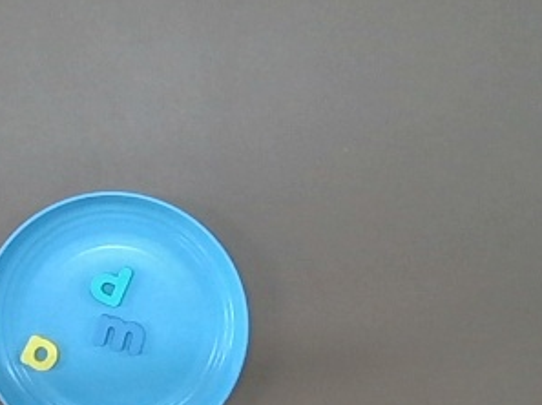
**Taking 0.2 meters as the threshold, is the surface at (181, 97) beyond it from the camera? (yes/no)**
Yes

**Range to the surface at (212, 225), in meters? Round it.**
Around 0.53 meters.

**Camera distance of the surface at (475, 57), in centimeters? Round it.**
Estimated at 57 centimeters.

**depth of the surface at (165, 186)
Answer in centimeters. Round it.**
About 53 centimeters from the camera.

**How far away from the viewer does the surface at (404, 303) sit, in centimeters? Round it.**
56 centimeters.

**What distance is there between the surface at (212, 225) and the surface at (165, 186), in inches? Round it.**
~2 inches

